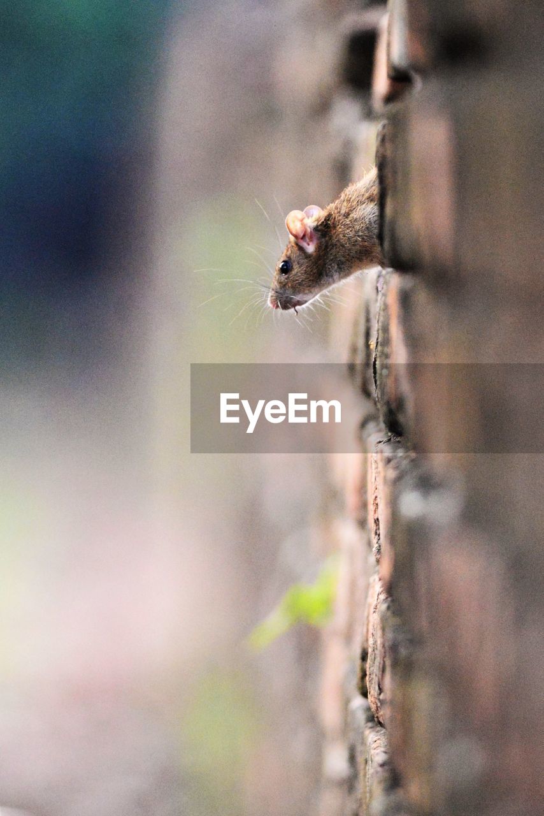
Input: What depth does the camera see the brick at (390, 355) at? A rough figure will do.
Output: Estimated at 0.48 m.
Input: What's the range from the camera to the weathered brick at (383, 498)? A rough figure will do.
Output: Roughly 0.49 m from the viewpoint.
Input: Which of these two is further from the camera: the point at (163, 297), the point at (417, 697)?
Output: Farther: the point at (163, 297)
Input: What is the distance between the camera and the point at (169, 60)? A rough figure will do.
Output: Maybe 0.69 m.
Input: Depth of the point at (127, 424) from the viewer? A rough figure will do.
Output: 0.74 m from the camera.
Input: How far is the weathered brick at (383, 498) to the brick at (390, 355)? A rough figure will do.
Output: 0.06 m
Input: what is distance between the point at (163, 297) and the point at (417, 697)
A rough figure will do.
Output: That's roughly 0.35 m.
